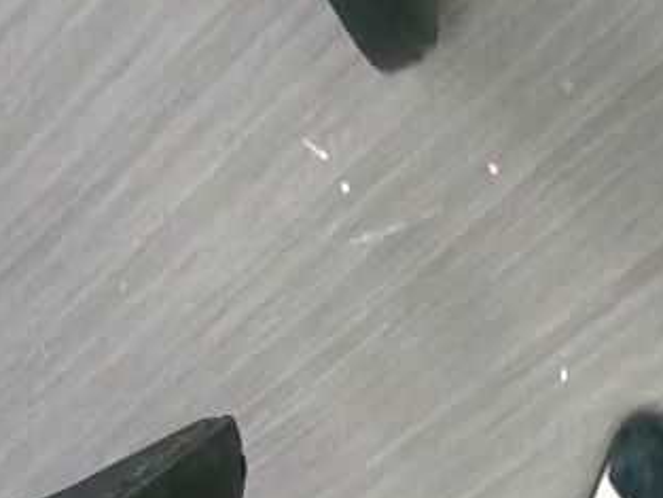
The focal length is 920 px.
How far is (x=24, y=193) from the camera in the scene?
40.5 cm

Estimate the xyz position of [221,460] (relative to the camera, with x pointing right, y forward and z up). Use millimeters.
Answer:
(-16, 143, -32)

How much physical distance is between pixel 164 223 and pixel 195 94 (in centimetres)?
5.1

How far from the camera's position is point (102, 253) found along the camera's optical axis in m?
0.388

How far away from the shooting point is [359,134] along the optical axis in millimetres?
332

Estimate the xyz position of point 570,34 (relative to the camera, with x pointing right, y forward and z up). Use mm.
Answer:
(77, 293, 69)

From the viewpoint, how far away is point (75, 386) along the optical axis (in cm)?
39.9

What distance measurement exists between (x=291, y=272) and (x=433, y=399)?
2.80 inches

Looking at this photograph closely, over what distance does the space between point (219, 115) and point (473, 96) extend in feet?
0.328

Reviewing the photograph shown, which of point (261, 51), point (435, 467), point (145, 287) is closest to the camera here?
point (435, 467)

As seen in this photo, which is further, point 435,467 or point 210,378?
point 210,378

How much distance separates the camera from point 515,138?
11.96 inches

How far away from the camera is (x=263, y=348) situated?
355 millimetres

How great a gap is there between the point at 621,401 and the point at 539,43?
121 millimetres

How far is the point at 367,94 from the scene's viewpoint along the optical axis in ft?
1.080

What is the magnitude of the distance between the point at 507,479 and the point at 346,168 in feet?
0.407

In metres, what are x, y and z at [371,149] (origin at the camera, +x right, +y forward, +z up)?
(0.015, 0.330, 0.035)

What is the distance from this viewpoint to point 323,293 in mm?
342

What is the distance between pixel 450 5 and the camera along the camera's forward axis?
313 mm

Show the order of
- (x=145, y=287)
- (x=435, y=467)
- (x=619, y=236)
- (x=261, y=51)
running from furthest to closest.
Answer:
(x=145, y=287), (x=261, y=51), (x=435, y=467), (x=619, y=236)

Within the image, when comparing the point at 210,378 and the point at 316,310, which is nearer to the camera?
the point at 316,310

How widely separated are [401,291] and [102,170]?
13.4cm

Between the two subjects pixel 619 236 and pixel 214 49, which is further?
pixel 214 49
